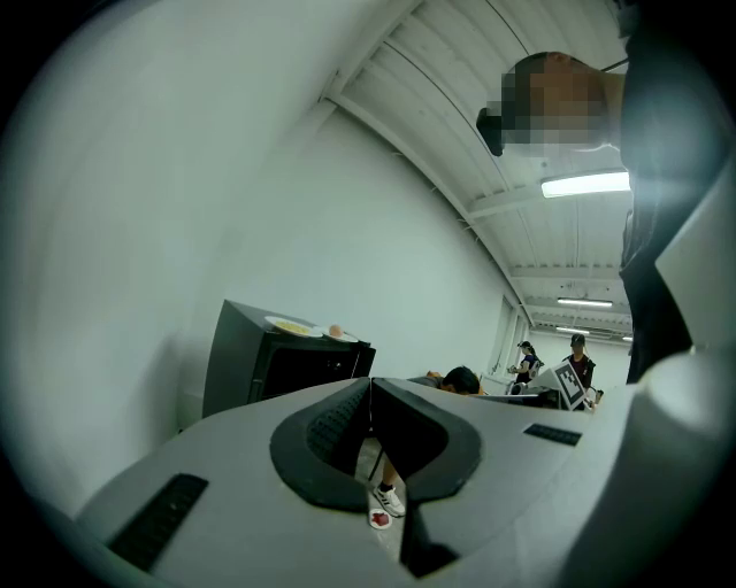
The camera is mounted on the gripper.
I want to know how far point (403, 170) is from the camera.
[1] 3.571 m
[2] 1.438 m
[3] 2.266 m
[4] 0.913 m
2
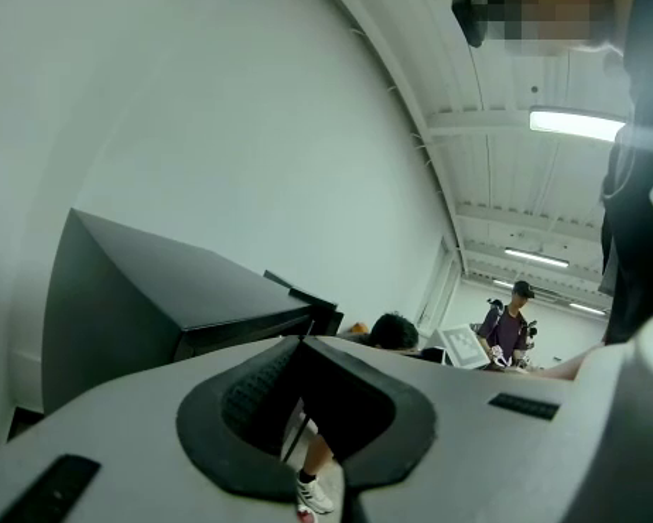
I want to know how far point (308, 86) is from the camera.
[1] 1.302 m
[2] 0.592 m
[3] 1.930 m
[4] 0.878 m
4
